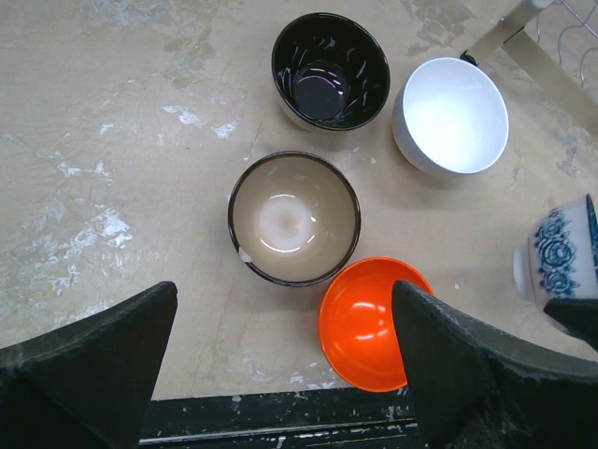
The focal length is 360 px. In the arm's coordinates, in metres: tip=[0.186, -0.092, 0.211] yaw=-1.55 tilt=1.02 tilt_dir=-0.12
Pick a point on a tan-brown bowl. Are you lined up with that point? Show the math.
Tan-brown bowl: at (293, 205)
Where the gripper would land if lowered straight down: (243, 289)
Offset right in the image ≈ 0.045 m
Offset up in the image ≈ 0.079 m
Image right, in the arm's axes = (cos(yaw), sin(yaw)) = (cos(-1.55), sin(-1.55)) = (0.021, -1.000)
Image up, in the arm's axes = (-sin(yaw), cos(yaw)) = (1.000, 0.021)
Move = offset right × image right + offset up × image up = 0.045 × (0.021, -1.000) + 0.079 × (1.000, 0.021) = (0.080, -0.043) m
Goal = tip + move = (0.186, -0.092) + (0.080, -0.043) = (0.266, -0.135) m
Length of the move = √(0.080² + (-0.043)²) = 0.091 m
Lined up (within 0.02 m)? 0.091 ≥ 0.02, so no
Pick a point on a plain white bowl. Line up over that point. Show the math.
Plain white bowl: at (449, 114)
Where the gripper would land if lowered straight down: (243, 289)
Offset right in the image ≈ 0.213 m
Offset up in the image ≈ 0.185 m
Image right, in the arm's axes = (cos(yaw), sin(yaw)) = (cos(-1.55), sin(-1.55)) = (0.021, -1.000)
Image up, in the arm's axes = (-sin(yaw), cos(yaw)) = (1.000, 0.021)
Move = offset right × image right + offset up × image up = 0.213 × (0.021, -1.000) + 0.185 × (1.000, 0.021) = (0.189, -0.209) m
Goal = tip + move = (0.186, -0.092) + (0.189, -0.209) = (0.375, -0.301) m
Length of the move = √(0.189² + (-0.209)²) = 0.282 m
Already lined up (within 0.02 m)? 0.282 ≥ 0.02, so no
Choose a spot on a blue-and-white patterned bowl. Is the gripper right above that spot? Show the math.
Blue-and-white patterned bowl: at (555, 266)
Where the gripper would land if lowered straight down: (243, 289)
Offset right in the image ≈ 0.215 m
Offset up in the image ≈ 0.017 m
Image right, in the arm's axes = (cos(yaw), sin(yaw)) = (cos(-1.55), sin(-1.55)) = (0.021, -1.000)
Image up, in the arm's axes = (-sin(yaw), cos(yaw)) = (1.000, 0.021)
Move = offset right × image right + offset up × image up = 0.215 × (0.021, -1.000) + 0.017 × (1.000, 0.021) = (0.022, -0.215) m
Goal = tip + move = (0.186, -0.092) + (0.022, -0.215) = (0.208, -0.307) m
Length of the move = √(0.022² + (-0.215)²) = 0.216 m
Lined up (within 0.02 m)? 0.216 ≥ 0.02, so no
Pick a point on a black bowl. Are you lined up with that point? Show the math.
Black bowl: at (331, 72)
Where the gripper would land if lowered straight down: (243, 289)
Offset right in the image ≈ 0.082 m
Offset up in the image ≈ 0.218 m
Image right, in the arm's axes = (cos(yaw), sin(yaw)) = (cos(-1.55), sin(-1.55)) = (0.021, -1.000)
Image up, in the arm's axes = (-sin(yaw), cos(yaw)) = (1.000, 0.021)
Move = offset right × image right + offset up × image up = 0.082 × (0.021, -1.000) + 0.218 × (1.000, 0.021) = (0.220, -0.077) m
Goal = tip + move = (0.186, -0.092) + (0.220, -0.077) = (0.406, -0.169) m
Length of the move = √(0.220² + (-0.077)²) = 0.233 m
Lined up (within 0.02 m)? 0.233 ≥ 0.02, so no
